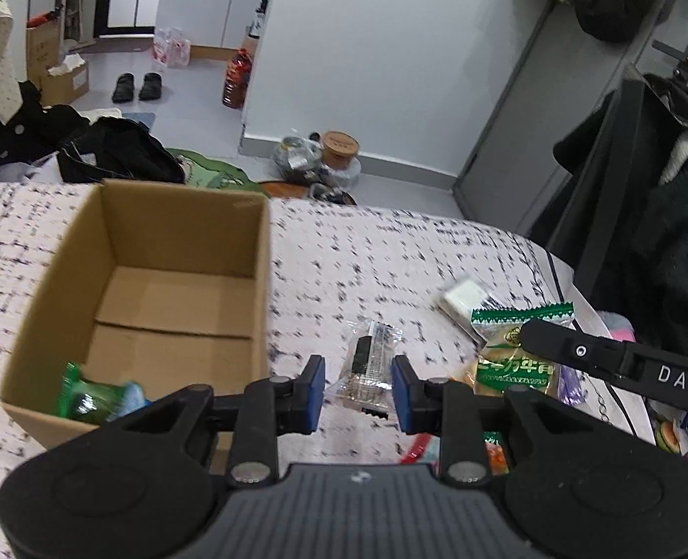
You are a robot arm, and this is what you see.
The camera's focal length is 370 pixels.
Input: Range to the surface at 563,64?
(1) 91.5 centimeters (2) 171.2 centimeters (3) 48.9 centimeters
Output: 1
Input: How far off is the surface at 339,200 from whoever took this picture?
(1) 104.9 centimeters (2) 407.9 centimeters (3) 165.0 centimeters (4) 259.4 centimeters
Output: 1
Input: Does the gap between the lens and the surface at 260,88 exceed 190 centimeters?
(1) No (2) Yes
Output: 1
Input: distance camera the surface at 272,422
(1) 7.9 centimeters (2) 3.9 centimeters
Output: 1
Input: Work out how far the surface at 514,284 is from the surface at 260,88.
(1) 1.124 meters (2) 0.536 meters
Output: 1
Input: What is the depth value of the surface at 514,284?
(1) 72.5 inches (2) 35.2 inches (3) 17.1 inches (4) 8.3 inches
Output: 3
